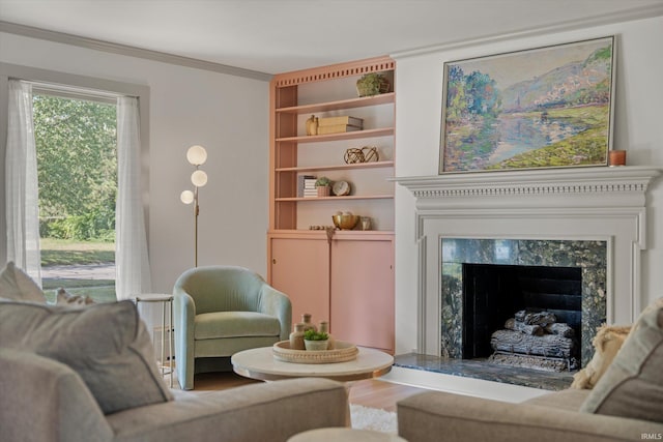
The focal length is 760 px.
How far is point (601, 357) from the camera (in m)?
3.003
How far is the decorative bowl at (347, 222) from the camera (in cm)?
663.3
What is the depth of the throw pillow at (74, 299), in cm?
250.4
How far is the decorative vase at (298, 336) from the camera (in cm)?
378.5
